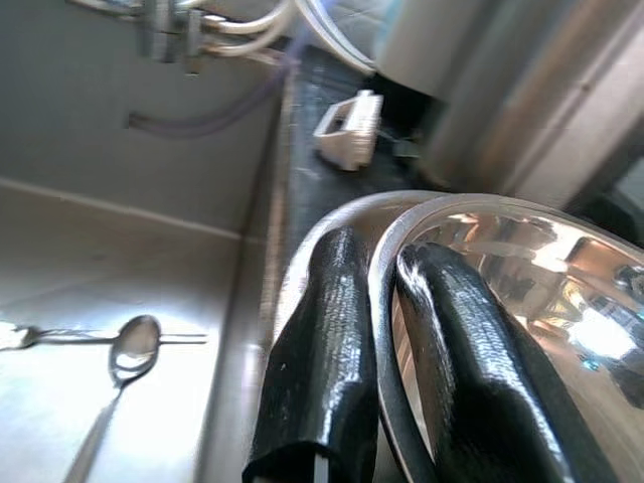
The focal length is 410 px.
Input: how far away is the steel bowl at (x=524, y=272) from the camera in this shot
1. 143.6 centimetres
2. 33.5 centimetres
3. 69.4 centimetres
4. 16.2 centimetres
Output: 4
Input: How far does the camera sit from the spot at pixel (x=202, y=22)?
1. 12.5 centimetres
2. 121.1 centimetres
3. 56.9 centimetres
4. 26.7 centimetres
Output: 4
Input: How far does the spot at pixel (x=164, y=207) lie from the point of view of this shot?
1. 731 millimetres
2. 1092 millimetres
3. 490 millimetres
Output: 3
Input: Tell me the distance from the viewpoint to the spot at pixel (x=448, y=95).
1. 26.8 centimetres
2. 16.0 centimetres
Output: 1
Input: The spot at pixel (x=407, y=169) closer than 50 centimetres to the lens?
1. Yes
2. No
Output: 1
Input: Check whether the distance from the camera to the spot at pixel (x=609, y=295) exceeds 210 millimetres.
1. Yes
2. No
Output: 2
